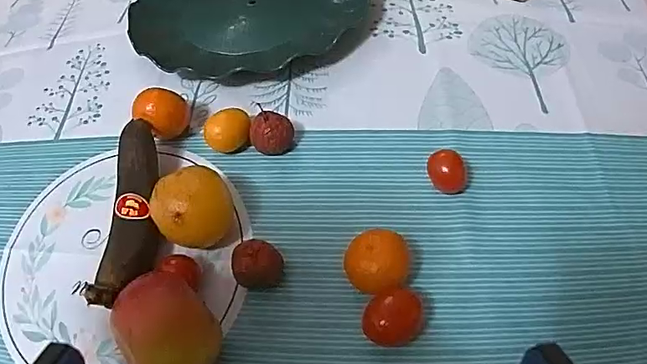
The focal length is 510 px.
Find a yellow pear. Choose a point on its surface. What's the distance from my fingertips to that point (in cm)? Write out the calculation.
Where the fingertips would meet: at (306, 337), depth ≈ 12.9 cm
Yellow pear: at (193, 205), depth ≈ 31.2 cm
Forward = object depth − fingertip depth = 31.2 − 12.9 = 18.3 cm
Right of the fingertips ≈ -6.9 cm
Down from the fingertips ≈ -3.1 cm
Total distance = √(forward² + right² + down²) = √(18.3² + (-6.9)² + (-3.1)²) = 19.8 cm
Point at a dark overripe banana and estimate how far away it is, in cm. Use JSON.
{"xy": [131, 200], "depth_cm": 33.3}
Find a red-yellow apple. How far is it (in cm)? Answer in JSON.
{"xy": [165, 334], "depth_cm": 25.5}
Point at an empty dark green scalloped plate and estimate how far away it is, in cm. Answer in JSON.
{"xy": [251, 7], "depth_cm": 48.1}
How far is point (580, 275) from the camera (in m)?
0.300
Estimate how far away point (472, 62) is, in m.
0.414
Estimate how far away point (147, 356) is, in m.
0.252
